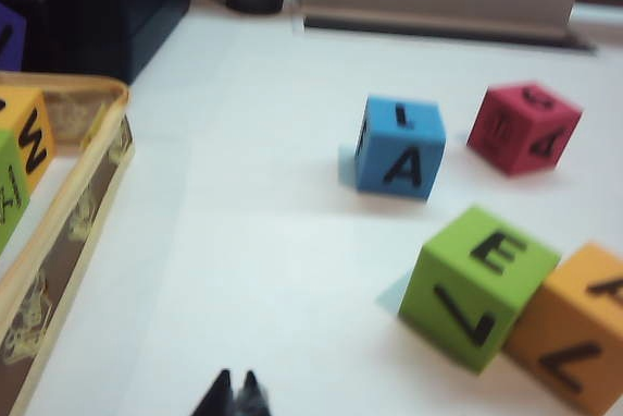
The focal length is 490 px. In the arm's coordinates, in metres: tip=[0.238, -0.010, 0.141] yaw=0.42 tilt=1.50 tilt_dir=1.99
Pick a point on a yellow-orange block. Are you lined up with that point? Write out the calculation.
Yellow-orange block: pixel (15, 109)
Spot straight below the gripper: below the picture
Offset right in the picture ≈ -0.151 m
Offset up in the picture ≈ 0.216 m
Picture right, in the arm's axes = (cos(yaw), sin(yaw)) = (cos(0.42), sin(0.42)) = (0.913, 0.408)
Picture up, in the arm's axes = (-sin(yaw), cos(yaw)) = (-0.408, 0.913)
Move = offset right · picture right + offset up · picture up = -0.151 · (0.913, 0.408) + 0.216 · (-0.408, 0.913) = (-0.226, 0.136) m
New position = tip + move = (0.238, -0.010) + (-0.226, 0.136) = (0.012, 0.126) m
Length of the move = √((-0.226)² + 0.136²) = 0.264 m
Lined up (within 0.02 m)? 0.264 ≥ 0.02, so no
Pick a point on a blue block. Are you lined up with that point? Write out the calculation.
Blue block: pixel (401, 142)
Spot straight below the gripper: below the picture
Offset right in the picture ≈ 0.088 m
Offset up in the picture ≈ 0.230 m
Picture right, in the arm's axes = (cos(yaw), sin(yaw)) = (cos(0.42), sin(0.42)) = (0.913, 0.408)
Picture up, in the arm's axes = (-sin(yaw), cos(yaw)) = (-0.408, 0.913)
Move = offset right · picture right + offset up · picture up = 0.088 · (0.913, 0.408) + 0.230 · (-0.408, 0.913) = (-0.013, 0.246) m
New position = tip + move = (0.238, -0.010) + (-0.013, 0.246) = (0.225, 0.236) m
Length of the move = √((-0.013)² + 0.246²) = 0.246 m
Lined up (within 0.02 m)? 0.246 ≥ 0.02, so no
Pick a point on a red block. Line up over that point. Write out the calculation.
Red block: pixel (525, 124)
Spot straight below the gripper: below the picture
Offset right in the picture ≈ 0.186 m
Offset up in the picture ≈ 0.272 m
Picture right, in the arm's axes = (cos(yaw), sin(yaw)) = (cos(0.42), sin(0.42)) = (0.913, 0.408)
Picture up, in the arm's axes = (-sin(yaw), cos(yaw)) = (-0.408, 0.913)
Move = offset right · picture right + offset up · picture up = 0.186 · (0.913, 0.408) + 0.272 · (-0.408, 0.913) = (0.059, 0.324) m
New position = tip + move = (0.238, -0.010) + (0.059, 0.324) = (0.297, 0.314) m
Length of the move = √(0.059² + 0.324²) = 0.329 m
Lined up to begin with (within 0.02 m)? 0.329 ≥ 0.02, so no
